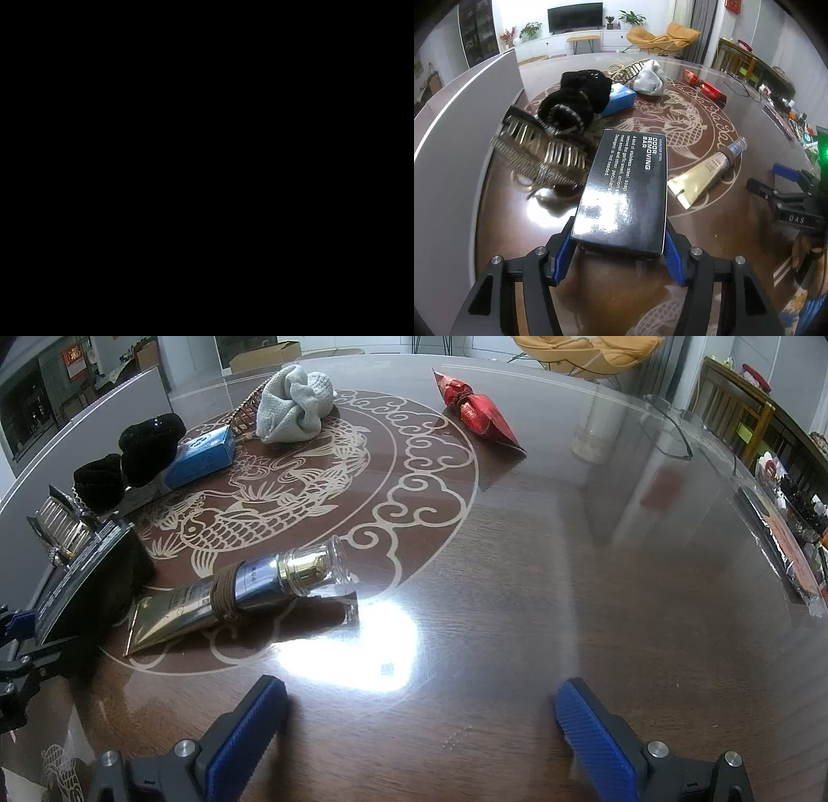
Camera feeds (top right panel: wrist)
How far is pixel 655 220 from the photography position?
9.2 centimetres

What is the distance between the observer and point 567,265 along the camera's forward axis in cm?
8.0

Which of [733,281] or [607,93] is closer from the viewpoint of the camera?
[733,281]

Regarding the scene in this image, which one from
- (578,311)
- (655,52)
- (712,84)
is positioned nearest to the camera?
(578,311)

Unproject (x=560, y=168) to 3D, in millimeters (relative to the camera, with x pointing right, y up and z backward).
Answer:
(-45, 9, -123)

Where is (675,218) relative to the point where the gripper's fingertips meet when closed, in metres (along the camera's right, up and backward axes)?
(0.054, -0.001, -0.005)

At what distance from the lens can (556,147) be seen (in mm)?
126

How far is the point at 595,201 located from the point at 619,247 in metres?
0.033

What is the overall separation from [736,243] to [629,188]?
132 mm

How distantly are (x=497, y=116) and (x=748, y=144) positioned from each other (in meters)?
0.408

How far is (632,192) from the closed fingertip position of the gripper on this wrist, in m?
0.039

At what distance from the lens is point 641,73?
0.210 metres

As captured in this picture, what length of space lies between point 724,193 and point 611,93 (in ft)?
0.627

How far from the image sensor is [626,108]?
0.218m

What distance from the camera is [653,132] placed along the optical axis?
193 millimetres

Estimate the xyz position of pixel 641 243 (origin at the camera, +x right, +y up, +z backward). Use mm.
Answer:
(14, -37, -86)

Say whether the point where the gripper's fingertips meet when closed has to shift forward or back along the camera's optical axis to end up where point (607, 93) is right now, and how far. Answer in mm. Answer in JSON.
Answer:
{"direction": "forward", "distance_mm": 33}

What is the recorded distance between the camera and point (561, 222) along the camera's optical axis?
5.11 inches

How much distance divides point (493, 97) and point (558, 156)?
0.530 ft

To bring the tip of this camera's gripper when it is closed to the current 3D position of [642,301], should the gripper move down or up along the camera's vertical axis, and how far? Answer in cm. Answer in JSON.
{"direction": "down", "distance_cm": 6.2}

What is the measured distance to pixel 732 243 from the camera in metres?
0.121

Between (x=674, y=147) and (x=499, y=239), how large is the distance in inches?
8.55

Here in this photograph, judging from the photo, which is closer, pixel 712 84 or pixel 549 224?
pixel 549 224

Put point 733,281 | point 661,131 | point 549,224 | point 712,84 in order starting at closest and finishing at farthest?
point 733,281, point 549,224, point 661,131, point 712,84

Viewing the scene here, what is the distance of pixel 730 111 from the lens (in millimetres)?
255

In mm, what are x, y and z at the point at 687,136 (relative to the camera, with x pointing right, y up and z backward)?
(96, 58, -195)
